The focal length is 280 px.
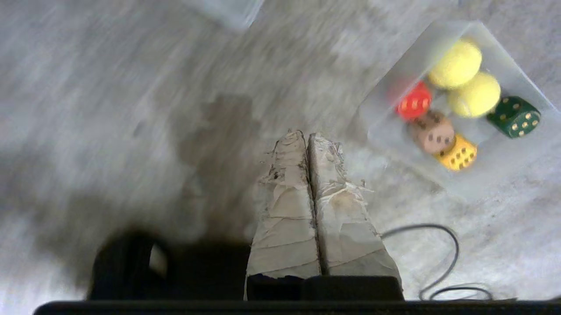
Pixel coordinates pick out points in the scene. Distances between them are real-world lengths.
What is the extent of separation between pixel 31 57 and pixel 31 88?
44 millimetres

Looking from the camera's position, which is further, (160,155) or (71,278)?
(71,278)

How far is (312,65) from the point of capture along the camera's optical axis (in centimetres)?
38.7

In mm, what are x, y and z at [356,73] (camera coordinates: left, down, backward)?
(-105, -122, -400)

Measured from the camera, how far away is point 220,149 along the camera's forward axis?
451 mm

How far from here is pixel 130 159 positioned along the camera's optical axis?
0.443 metres

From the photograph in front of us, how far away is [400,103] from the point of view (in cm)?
37.4

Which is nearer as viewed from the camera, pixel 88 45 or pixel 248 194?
pixel 88 45

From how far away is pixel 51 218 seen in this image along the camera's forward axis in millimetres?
494

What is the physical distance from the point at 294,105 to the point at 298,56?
0.071 metres

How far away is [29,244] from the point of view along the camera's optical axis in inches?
20.53

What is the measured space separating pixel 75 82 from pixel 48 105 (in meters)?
0.057

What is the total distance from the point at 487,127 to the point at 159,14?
522 millimetres

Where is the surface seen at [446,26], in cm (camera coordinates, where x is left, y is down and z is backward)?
(-20.2, -16.3, -34.2)

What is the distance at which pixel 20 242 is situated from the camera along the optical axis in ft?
1.695

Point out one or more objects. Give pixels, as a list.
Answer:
- thin dark cable [457,249]

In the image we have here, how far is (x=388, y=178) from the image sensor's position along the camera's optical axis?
1.712 feet

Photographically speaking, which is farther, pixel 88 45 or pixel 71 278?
pixel 71 278
